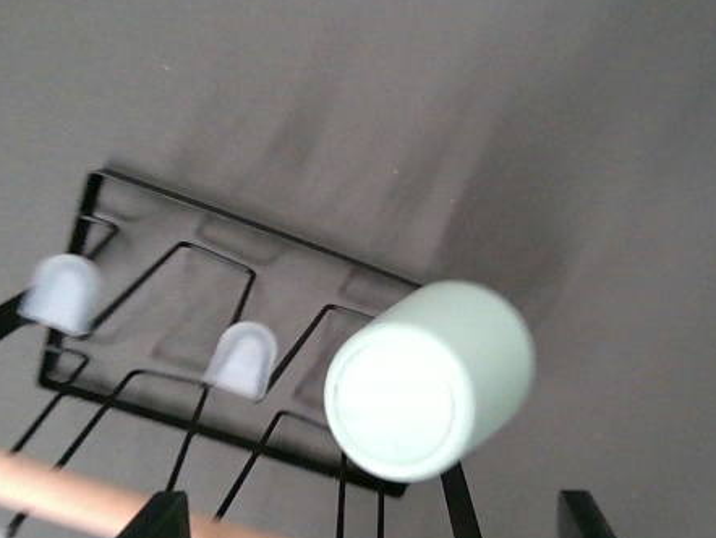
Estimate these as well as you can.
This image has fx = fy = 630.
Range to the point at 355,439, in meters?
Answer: The camera is 0.215 m from the point at 355,439.
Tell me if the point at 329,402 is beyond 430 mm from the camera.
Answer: nope
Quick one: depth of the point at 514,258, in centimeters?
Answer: It's roughly 36.2 cm from the lens.
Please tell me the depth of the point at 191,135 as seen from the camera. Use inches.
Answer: 13.5 in.
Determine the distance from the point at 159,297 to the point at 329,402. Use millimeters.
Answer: That's roughly 180 mm.
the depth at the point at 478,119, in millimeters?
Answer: It's 343 mm away.
